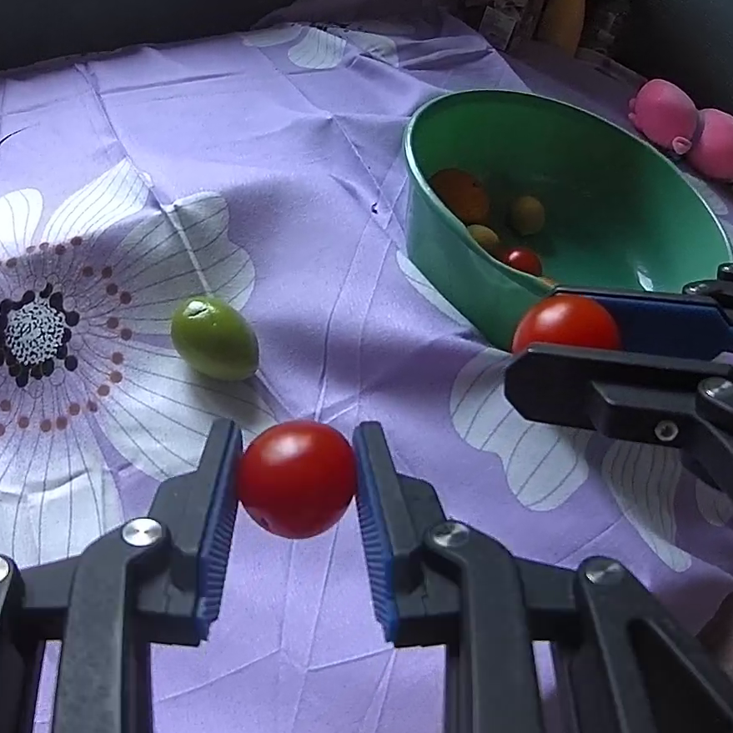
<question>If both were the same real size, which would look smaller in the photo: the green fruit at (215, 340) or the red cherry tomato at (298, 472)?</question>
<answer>the green fruit</answer>
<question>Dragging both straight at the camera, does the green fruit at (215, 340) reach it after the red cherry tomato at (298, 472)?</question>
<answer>yes</answer>
